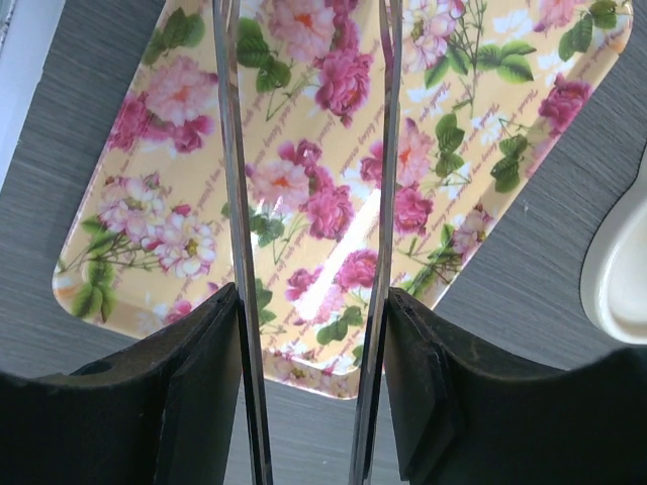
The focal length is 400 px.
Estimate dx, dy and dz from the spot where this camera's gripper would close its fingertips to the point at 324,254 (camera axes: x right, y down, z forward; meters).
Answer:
(0.003, -0.012, 0.094)

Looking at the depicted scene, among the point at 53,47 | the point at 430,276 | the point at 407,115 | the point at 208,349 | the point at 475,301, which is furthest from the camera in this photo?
the point at 475,301

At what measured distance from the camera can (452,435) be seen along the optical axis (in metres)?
0.07

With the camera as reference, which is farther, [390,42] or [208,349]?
[390,42]

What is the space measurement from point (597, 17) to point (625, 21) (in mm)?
13

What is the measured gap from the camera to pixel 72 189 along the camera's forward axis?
20.2cm

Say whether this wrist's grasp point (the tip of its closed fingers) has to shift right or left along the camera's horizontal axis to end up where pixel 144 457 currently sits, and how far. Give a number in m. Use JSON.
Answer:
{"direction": "left", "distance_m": 0.026}

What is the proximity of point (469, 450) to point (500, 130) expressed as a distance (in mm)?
216

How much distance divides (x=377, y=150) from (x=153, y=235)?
13.3 cm

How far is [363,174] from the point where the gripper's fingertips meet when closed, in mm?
101

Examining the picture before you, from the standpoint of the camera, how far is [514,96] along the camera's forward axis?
9.06 inches

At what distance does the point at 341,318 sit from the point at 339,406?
0.279 ft

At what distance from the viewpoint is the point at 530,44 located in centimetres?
21.9

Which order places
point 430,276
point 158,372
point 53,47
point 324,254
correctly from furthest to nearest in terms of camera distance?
point 430,276
point 324,254
point 53,47
point 158,372

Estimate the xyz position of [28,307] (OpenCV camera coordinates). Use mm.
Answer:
(-167, 36, 222)

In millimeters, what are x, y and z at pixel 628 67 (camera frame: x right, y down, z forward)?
(188, -110, 243)

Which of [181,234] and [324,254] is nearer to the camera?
[181,234]

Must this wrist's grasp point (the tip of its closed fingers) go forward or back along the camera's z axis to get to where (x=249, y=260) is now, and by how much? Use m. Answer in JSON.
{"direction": "forward", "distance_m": 0.087}

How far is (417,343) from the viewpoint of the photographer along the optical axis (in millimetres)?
95

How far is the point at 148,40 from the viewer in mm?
182

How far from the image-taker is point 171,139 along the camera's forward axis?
0.20m

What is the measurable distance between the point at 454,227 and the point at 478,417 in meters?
0.21

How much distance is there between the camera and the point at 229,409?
0.386ft

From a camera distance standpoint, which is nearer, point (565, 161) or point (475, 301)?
point (565, 161)

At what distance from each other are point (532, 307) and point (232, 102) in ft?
0.88

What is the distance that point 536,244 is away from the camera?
28.5cm

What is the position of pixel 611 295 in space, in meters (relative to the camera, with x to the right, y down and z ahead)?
(0.228, 0.040, 0.313)
